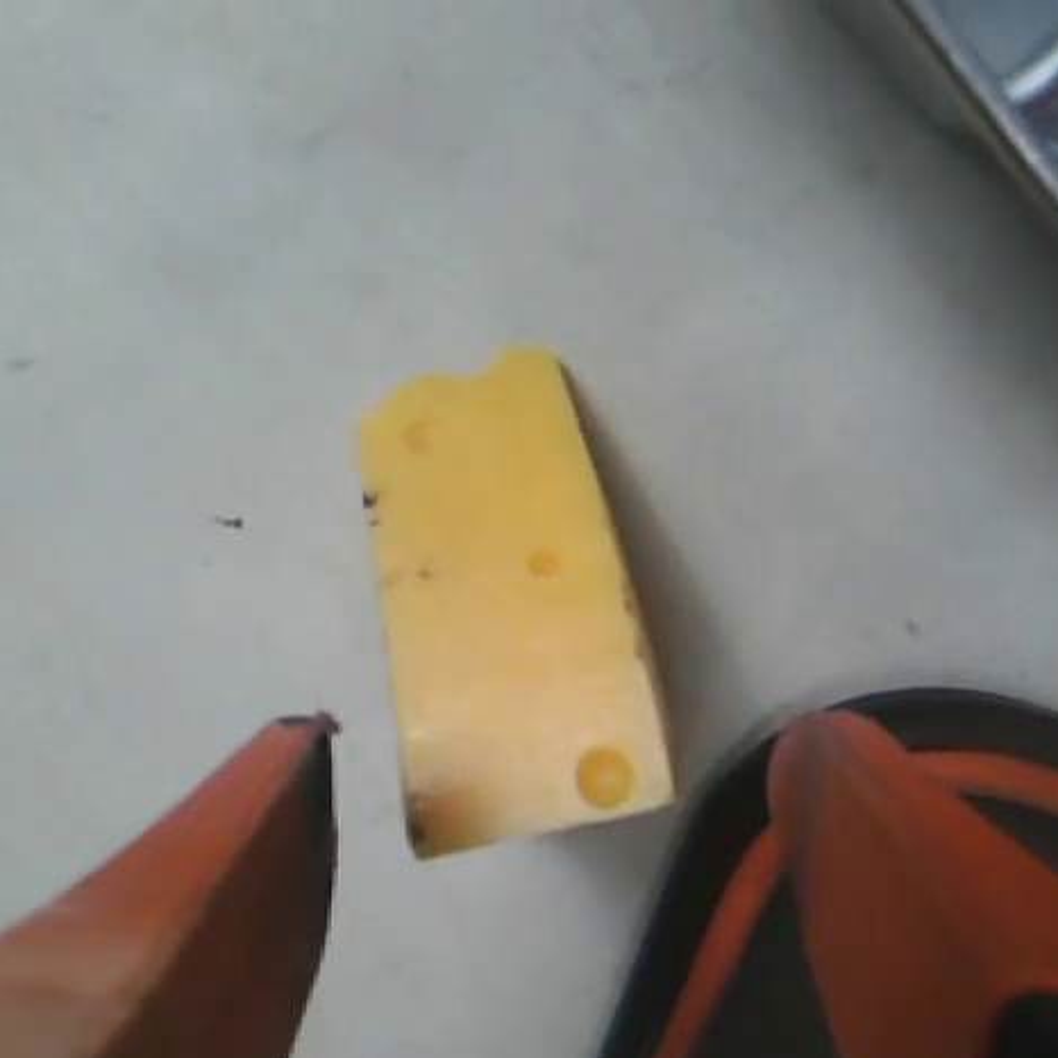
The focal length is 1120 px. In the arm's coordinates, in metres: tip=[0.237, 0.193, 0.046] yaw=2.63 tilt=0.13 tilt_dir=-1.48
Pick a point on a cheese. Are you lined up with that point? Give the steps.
Cheese: at (525, 691)
Going straight down, the gripper lands at: (581, 701)
Offset right in the image ~ -0.008 m
Offset up in the image ~ 0.000 m
Image right, in the arm's axes = (cos(yaw), sin(yaw)) = (cos(2.63), sin(2.63)) = (-0.872, 0.490)
Image up, in the arm's axes = (-sin(yaw), cos(yaw)) = (-0.490, -0.872)
Move = offset right * image right + offset up * image up = -0.008 * (-0.872, 0.490) + 0.000 * (-0.490, -0.872) = (0.007, -0.004) m
Target = tip + move = (0.237, 0.193) + (0.007, -0.004) = (0.244, 0.189) m
Distance to move = sqrt(0.007**2 + (-0.004)**2) = 0.008 m
Lined up (within 0.02 m)? 0.008 < 0.02, so yes
